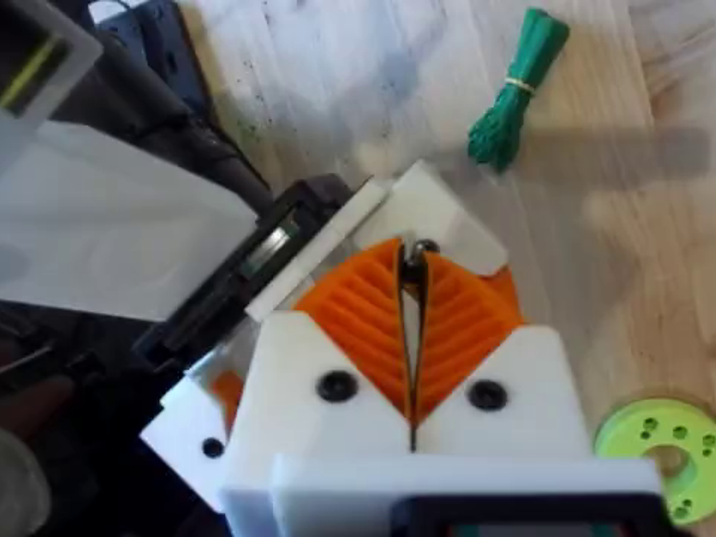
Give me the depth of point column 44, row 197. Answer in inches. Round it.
6
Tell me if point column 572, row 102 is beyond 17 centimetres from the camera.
Yes.
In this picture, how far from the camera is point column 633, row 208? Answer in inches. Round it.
14
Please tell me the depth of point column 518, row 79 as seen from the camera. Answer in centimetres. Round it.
33
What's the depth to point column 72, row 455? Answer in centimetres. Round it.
144
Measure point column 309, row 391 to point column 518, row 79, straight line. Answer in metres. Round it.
0.27
